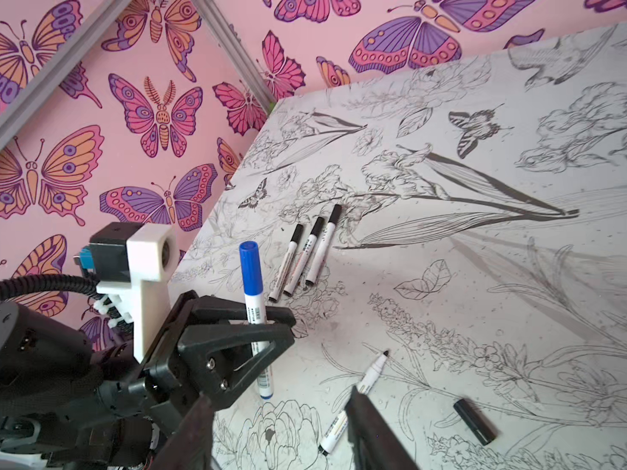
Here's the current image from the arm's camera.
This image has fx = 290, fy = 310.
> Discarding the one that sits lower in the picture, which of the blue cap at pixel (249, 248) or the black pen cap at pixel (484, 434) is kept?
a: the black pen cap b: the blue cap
b: the blue cap
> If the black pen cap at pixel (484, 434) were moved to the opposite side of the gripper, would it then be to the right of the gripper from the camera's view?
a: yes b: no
b: no
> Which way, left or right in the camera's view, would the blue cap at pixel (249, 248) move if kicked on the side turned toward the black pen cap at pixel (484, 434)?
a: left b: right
a: left
